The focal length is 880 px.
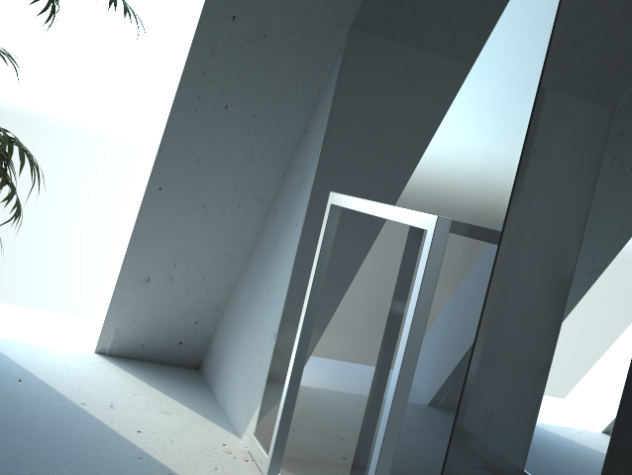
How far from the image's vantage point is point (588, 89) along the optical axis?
296 cm

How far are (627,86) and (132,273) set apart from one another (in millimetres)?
1900

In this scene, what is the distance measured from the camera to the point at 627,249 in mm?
2806

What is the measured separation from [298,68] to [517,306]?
1.10 meters

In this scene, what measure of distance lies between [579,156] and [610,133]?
142 mm

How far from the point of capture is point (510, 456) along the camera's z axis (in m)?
3.07

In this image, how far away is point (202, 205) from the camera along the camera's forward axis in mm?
3144

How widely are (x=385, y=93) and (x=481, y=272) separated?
81cm

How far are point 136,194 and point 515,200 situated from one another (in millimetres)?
1395

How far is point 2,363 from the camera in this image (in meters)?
3.15

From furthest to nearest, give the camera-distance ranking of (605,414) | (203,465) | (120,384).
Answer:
(120,384), (605,414), (203,465)

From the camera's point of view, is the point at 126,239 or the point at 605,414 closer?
the point at 605,414

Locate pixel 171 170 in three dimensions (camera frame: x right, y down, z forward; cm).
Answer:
(-49, -23, 302)

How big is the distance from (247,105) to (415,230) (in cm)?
112

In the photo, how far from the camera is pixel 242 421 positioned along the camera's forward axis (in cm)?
294

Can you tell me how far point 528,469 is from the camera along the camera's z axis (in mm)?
3061

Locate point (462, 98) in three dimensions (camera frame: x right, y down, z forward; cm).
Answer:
(31, -29, 185)

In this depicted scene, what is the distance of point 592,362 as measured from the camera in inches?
112

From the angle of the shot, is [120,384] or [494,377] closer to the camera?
[494,377]

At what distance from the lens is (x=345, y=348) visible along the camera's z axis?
219 centimetres

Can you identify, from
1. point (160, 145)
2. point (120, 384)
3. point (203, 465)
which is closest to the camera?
point (203, 465)

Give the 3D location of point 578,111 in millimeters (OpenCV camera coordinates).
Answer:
(892, -428, 2983)
